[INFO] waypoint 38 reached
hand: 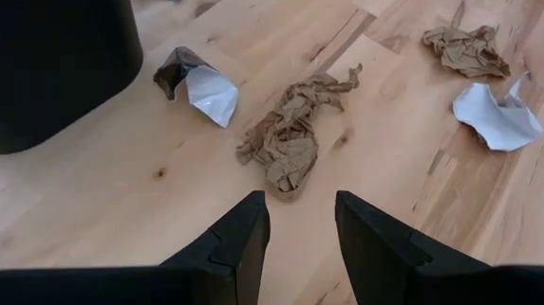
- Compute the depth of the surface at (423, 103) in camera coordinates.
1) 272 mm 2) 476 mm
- 1
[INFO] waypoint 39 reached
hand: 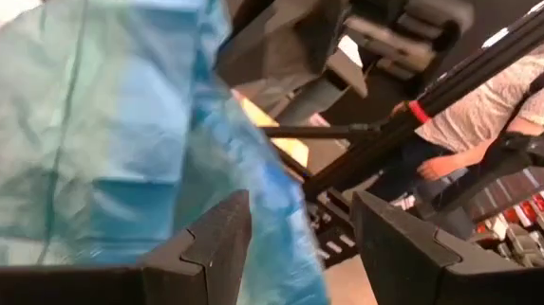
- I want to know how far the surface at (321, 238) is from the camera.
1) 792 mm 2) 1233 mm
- 1
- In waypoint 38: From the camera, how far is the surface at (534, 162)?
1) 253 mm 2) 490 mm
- 1
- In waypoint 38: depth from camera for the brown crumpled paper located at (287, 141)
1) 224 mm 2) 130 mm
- 1
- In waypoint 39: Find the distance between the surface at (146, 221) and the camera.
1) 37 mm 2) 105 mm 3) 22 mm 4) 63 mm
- 2
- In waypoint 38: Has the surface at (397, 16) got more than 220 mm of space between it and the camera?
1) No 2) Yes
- 2
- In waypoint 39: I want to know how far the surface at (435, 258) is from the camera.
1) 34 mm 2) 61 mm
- 2
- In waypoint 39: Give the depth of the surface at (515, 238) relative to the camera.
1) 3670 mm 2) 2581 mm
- 2
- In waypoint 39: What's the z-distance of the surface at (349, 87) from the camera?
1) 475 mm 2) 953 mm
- 2
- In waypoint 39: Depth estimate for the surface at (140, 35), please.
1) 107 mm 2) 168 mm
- 1
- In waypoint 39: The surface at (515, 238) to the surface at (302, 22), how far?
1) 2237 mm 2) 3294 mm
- 2
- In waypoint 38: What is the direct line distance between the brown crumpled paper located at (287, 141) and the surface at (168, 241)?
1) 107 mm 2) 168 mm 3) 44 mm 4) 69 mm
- 1
